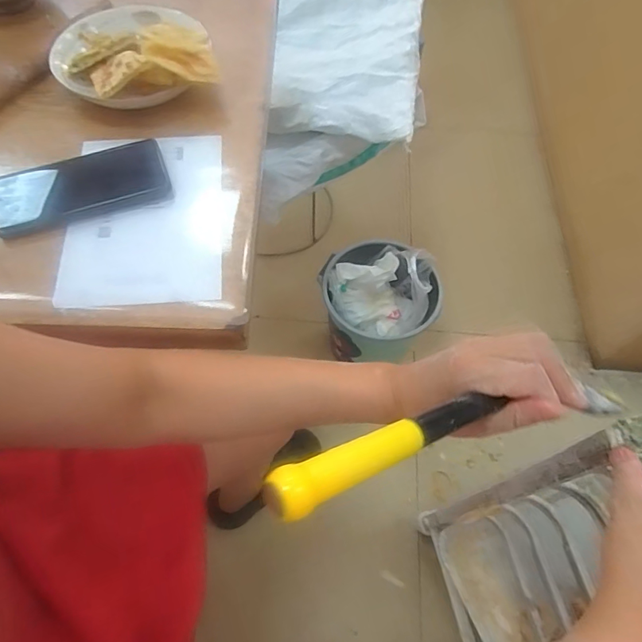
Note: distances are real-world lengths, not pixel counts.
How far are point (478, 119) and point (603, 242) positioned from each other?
2.067ft

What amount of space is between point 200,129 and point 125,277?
8.19 inches

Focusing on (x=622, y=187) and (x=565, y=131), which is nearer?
(x=622, y=187)

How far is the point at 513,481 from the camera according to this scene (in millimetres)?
525

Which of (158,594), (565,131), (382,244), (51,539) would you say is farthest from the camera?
(565,131)

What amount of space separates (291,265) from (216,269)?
0.939m

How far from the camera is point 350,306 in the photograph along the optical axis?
3.280 ft

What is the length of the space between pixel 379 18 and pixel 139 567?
108.6cm

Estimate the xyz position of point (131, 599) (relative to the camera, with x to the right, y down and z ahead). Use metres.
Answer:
(-0.202, 0.295, 0.469)

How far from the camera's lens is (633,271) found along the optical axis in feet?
3.883

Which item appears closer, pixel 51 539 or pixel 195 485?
pixel 51 539

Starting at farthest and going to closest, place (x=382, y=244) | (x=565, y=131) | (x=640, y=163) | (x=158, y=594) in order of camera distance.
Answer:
1. (x=565, y=131)
2. (x=640, y=163)
3. (x=382, y=244)
4. (x=158, y=594)

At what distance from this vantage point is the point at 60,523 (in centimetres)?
43.3

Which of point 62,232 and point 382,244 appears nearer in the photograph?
point 62,232

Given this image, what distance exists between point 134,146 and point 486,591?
2.795 feet

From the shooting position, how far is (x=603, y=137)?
1.298 metres

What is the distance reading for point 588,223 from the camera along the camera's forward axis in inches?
51.43

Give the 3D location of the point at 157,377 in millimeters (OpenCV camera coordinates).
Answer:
(-125, 43, 344)

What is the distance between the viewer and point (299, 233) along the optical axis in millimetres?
1324

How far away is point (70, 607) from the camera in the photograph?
16.57 inches

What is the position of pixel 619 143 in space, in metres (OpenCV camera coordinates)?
(0.787, -0.467, 1.257)

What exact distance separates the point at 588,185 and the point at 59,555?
1464mm

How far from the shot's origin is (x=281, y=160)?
0.852 metres
